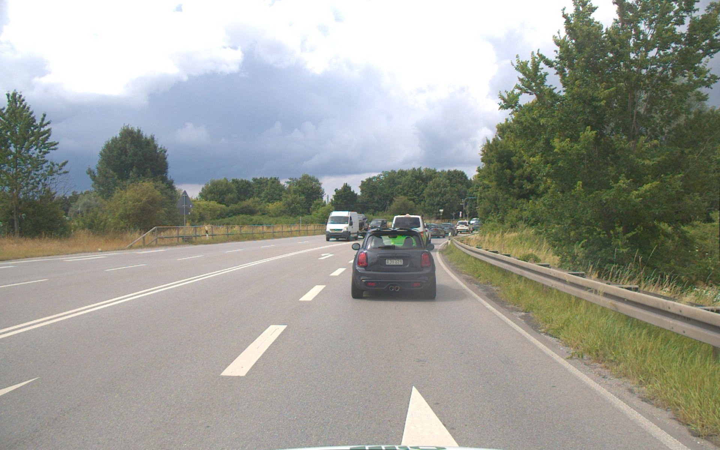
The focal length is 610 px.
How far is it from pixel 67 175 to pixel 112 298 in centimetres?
3347

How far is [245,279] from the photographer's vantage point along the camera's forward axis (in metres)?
16.3

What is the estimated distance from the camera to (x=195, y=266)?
843 inches

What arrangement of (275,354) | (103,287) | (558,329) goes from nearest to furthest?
(275,354) < (558,329) < (103,287)

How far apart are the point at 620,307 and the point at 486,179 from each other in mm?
42866

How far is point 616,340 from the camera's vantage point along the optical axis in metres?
6.96

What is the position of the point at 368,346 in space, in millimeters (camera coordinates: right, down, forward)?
(27, 1496, 7578)

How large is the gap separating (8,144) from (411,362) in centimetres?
3935

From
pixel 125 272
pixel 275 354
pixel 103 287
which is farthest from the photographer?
pixel 125 272

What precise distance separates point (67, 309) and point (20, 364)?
4372mm

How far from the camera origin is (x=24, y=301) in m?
11.4

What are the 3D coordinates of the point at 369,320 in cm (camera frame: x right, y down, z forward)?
(6, 150, 958)

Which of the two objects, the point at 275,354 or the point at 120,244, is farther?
the point at 120,244

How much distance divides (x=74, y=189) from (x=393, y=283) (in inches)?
1444

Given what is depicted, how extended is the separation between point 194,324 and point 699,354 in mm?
6615

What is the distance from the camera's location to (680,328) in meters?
6.06

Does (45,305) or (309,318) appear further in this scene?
(45,305)

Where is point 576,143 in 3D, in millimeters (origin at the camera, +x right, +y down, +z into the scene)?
(5393, -1907, 15518)

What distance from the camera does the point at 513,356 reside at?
23.1 ft

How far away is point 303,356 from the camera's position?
712cm

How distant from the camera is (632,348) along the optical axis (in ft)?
21.5

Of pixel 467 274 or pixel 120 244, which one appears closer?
pixel 467 274

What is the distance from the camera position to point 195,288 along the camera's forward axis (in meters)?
14.0
